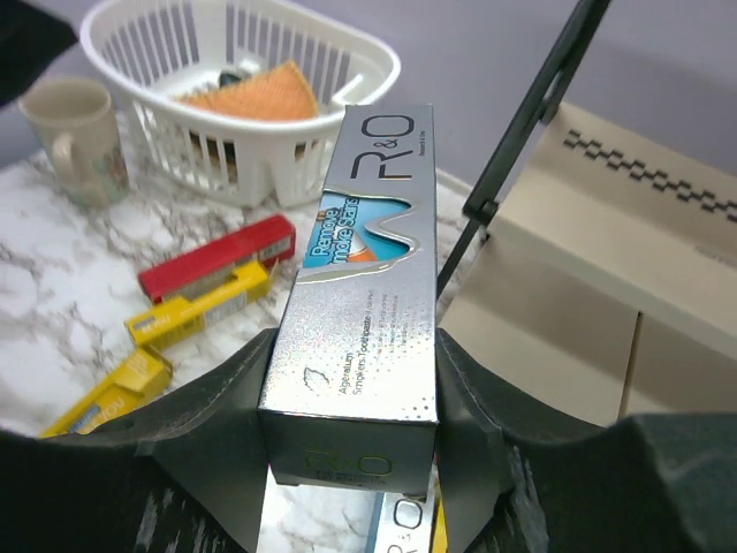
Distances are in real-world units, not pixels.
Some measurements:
distance from the point at 68,44 to the point at 673,522 is roughly 350mm
The segment joining the point at 501,37 and the point at 44,301 has a length of 656mm.
The offset in depth of the point at 594,22 relative to the point at 68,44 is 59mm.
The 3D distance between the point at 594,22 and the point at 122,84 comes to 485mm.
The nearer to the camera, of the point at 122,84 and the point at 673,522, is the point at 673,522.
In camera coordinates, the point at 28,395 has a depth of 443mm.
